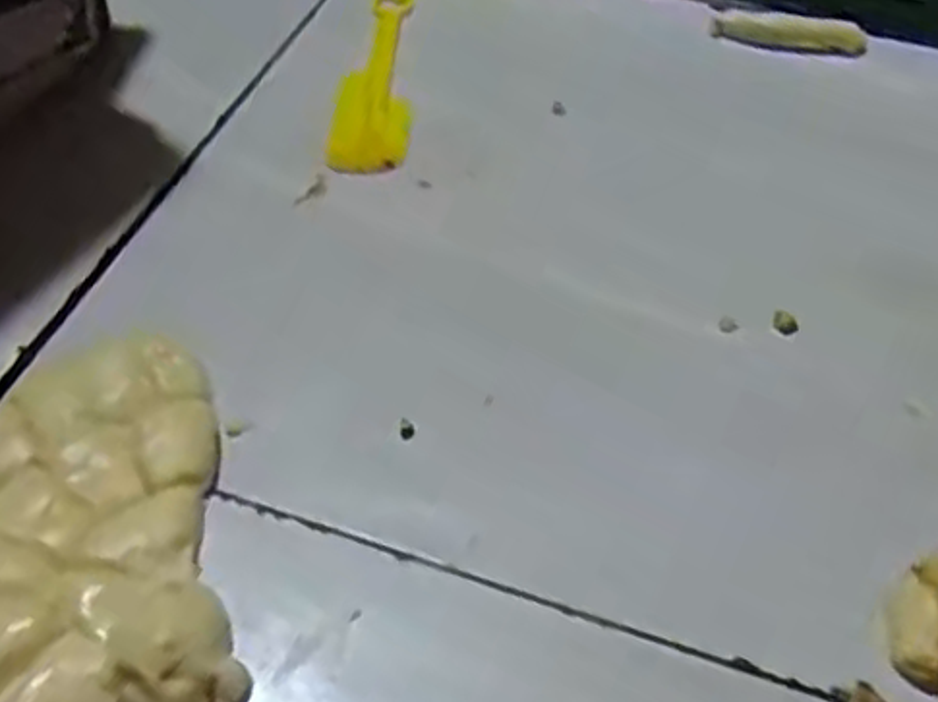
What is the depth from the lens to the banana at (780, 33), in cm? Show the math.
Opposite edges: (710, 24), (867, 42)
Actual size across the view ~ 11.0 cm
Size in pixels = sqrt((867 - 710)**2 + (42 - 24)**2) = 158 px
Focal length ~ 1110 px
Depth = focal length * actual size / size in pixels = 1110 * 11.0 / 158 = 77.3 cm
